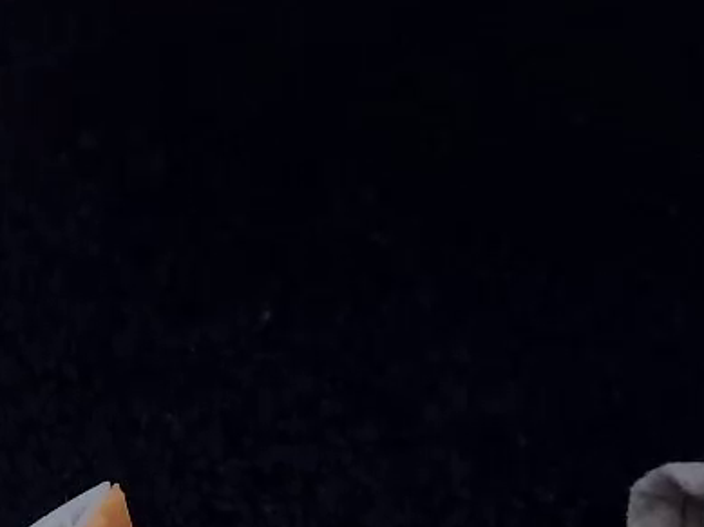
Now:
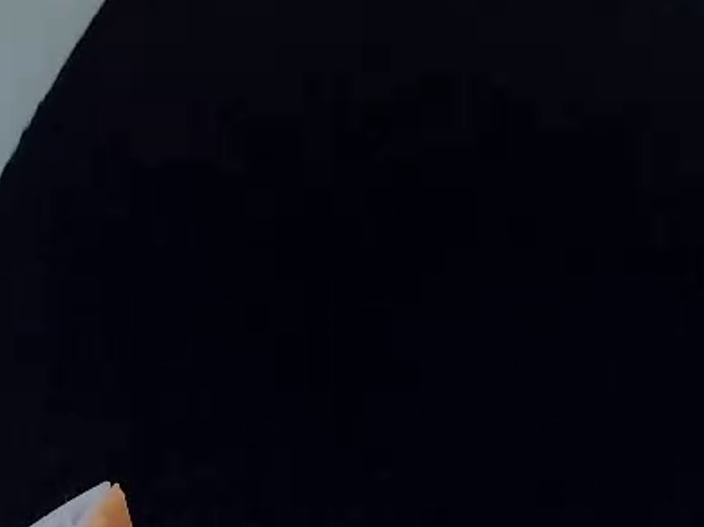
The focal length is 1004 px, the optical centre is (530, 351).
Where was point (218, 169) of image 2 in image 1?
out of view
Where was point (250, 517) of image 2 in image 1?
[294, 98]
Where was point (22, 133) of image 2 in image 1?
out of view
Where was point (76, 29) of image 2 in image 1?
out of view
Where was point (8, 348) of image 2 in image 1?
out of view
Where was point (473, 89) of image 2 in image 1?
out of view
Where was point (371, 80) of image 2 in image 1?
out of view
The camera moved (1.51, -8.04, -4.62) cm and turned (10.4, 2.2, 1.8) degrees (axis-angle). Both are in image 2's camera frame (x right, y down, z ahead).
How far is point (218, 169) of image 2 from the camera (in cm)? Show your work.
Match in image 1: out of view, so can't triangulate
Depth ~ 46.3 cm
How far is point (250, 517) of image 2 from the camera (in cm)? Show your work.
Match in image 1: (294, 98)
Lens distortion: too large to triangulate
Depth ~ 33.9 cm
